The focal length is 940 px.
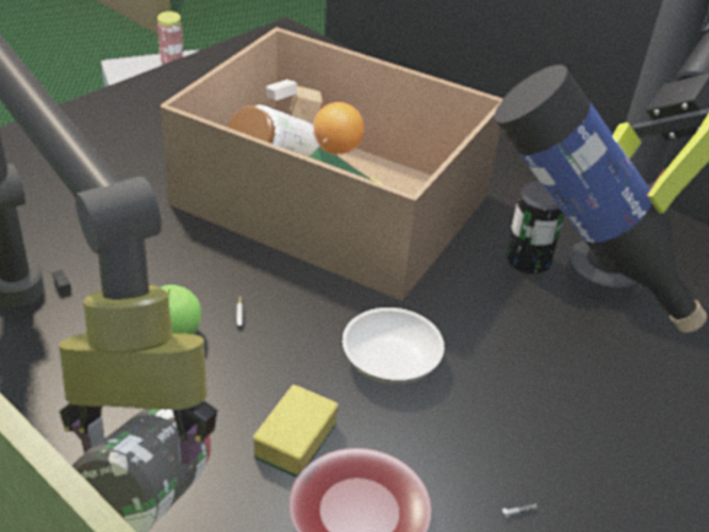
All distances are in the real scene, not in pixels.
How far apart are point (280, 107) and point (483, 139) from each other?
407mm

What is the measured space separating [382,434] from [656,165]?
493 mm

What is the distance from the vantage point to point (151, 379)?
79.2 centimetres

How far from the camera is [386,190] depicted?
1.196 m

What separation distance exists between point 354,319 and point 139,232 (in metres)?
0.463

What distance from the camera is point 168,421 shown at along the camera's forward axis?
0.855 metres

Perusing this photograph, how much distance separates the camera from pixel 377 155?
5.106ft

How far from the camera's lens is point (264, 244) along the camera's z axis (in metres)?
1.365

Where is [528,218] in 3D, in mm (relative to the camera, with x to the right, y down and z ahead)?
(238, -65, 1292)

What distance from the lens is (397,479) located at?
41.02 inches

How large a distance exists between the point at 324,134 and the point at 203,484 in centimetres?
56.4

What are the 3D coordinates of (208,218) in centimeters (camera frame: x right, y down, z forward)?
(-21.8, -7.1, 139.6)

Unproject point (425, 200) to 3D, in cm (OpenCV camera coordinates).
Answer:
(9.2, -8.4, 121.9)

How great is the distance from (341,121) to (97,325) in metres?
0.659

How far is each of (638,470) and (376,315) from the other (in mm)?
371

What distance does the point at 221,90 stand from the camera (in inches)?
56.40

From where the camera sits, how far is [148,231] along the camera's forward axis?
795 millimetres

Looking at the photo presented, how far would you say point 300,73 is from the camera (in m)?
1.542
